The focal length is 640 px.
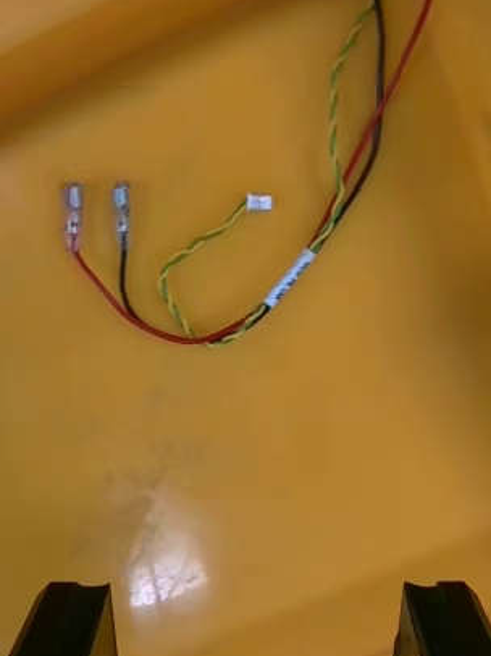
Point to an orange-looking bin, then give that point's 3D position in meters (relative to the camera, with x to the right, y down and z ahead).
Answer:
[369,488], at (0.050, 0.064, 0.258)

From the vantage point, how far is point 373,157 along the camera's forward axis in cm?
21.0

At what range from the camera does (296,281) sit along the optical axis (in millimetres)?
225

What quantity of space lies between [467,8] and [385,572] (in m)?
0.218

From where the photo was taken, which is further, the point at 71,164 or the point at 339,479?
the point at 339,479

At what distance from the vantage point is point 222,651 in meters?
0.286

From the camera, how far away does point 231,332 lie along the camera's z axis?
22.9 centimetres

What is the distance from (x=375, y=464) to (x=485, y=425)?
4.6cm

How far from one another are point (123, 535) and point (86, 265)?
0.373ft

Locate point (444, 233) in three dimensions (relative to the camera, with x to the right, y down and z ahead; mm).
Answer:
(70, -33, 221)

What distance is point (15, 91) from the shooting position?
17.8 centimetres

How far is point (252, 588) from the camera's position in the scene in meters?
0.274

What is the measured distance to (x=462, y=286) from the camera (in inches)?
8.99

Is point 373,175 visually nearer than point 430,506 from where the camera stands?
Yes

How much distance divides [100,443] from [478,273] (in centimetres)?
15.4

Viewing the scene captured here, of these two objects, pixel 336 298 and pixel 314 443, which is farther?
pixel 314 443

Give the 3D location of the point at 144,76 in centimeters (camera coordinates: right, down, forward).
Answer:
(-3.2, -8.0, 19.9)

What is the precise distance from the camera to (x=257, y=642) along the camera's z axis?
285 millimetres
